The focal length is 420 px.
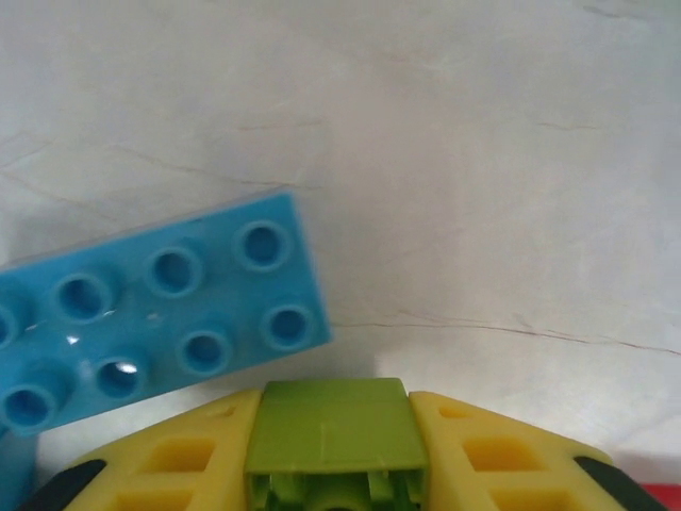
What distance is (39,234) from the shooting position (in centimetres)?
8.9

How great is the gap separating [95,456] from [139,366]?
1.6cm

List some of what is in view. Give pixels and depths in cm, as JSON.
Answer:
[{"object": "lime brick", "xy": [335, 432], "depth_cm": 7.6}, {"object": "blue brick", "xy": [160, 309], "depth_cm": 7.7}]

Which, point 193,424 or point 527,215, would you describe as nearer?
point 193,424

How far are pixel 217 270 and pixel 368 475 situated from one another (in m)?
0.045

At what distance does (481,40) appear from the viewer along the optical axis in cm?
9.4

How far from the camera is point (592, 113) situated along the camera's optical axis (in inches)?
4.02

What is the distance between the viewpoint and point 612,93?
102 millimetres

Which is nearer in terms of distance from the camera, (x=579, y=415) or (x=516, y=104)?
(x=516, y=104)

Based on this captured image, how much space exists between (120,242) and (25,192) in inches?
1.25

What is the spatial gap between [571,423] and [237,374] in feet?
0.322

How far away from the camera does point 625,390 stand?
4.83 inches

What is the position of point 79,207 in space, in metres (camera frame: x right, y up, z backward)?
(-0.055, 0.011, -0.089)

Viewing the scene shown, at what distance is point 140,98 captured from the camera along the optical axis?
0.086 m

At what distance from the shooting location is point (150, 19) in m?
0.084

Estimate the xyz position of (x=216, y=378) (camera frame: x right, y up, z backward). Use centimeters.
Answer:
(-2.9, -3.0, -10.3)

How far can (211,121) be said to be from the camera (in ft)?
0.293

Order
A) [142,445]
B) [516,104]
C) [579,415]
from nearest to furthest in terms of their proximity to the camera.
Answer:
[142,445] < [516,104] < [579,415]
